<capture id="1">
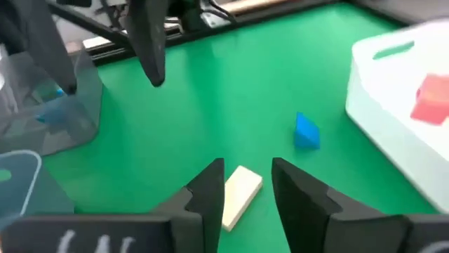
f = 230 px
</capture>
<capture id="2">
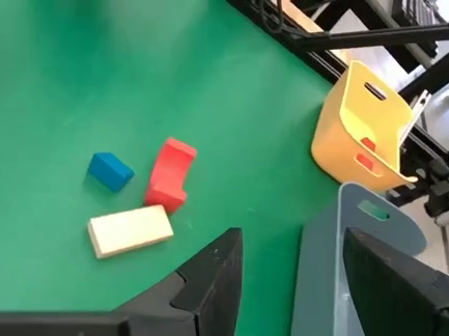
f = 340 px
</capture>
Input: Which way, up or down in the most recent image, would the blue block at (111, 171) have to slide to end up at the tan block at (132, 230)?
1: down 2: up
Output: 1
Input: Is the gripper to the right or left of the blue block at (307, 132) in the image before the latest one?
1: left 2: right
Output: 1
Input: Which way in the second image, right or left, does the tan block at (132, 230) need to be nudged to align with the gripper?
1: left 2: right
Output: 2
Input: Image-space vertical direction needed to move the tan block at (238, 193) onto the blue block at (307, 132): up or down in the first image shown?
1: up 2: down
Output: 1
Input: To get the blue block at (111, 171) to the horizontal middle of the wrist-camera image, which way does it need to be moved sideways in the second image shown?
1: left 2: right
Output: 2
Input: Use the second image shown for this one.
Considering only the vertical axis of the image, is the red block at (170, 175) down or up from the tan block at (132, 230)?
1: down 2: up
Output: 2
